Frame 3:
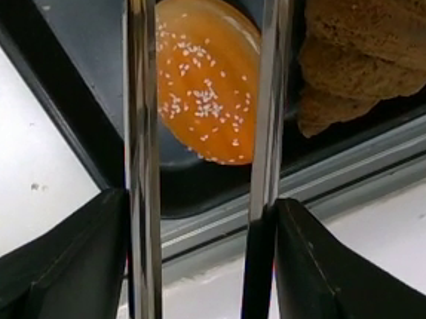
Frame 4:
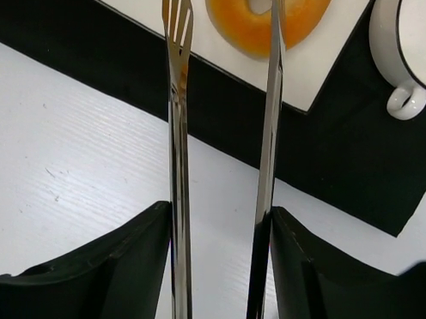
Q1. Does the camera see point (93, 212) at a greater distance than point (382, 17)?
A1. yes

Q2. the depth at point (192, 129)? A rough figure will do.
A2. 0.28 m

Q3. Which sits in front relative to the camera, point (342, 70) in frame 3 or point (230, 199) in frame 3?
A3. point (342, 70) in frame 3

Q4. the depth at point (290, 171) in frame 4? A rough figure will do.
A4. 0.29 m

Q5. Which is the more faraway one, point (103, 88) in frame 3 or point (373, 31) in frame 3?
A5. point (103, 88) in frame 3

